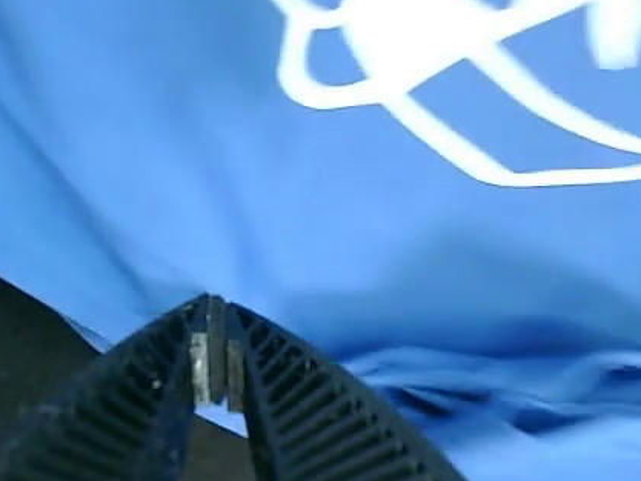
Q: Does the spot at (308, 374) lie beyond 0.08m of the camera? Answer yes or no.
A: Yes.
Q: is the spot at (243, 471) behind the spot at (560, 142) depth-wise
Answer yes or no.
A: Yes.
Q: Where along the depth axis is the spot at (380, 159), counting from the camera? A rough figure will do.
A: Roughly 0.16m.
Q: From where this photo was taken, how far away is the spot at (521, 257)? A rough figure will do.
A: Roughly 0.17m.
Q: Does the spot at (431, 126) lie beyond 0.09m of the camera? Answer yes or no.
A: Yes.
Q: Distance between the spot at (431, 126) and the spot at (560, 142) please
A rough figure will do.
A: Roughly 0.03m.
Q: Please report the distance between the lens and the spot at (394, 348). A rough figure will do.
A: Roughly 0.18m.
